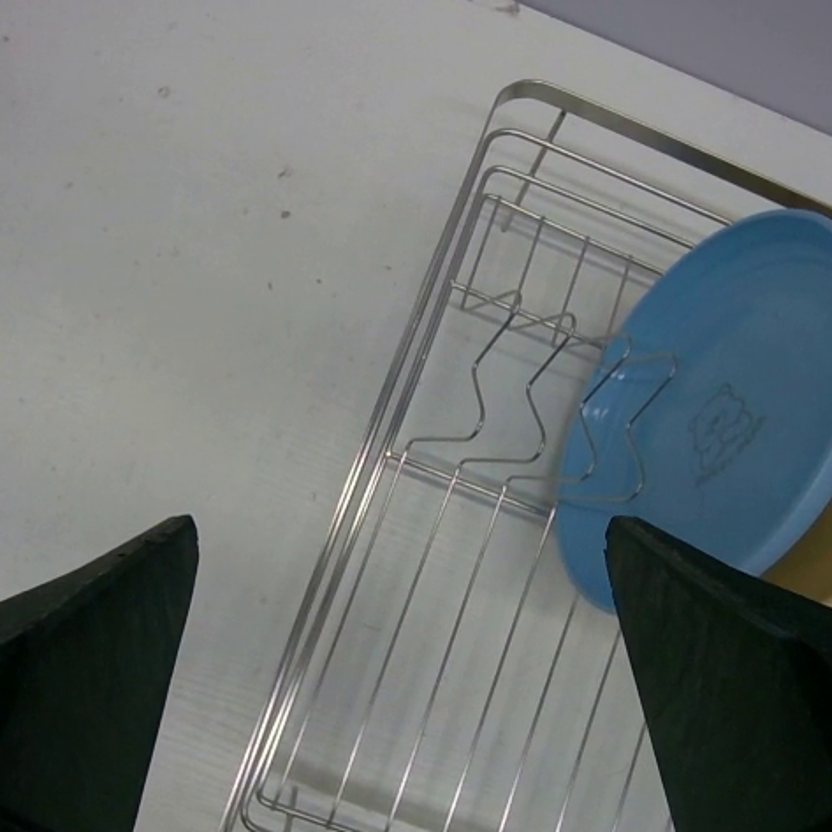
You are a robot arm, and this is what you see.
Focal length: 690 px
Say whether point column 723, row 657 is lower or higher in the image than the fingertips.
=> Lower
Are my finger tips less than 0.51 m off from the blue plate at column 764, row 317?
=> Yes
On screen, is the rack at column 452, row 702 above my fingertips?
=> No
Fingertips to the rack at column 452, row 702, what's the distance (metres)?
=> 0.278 m
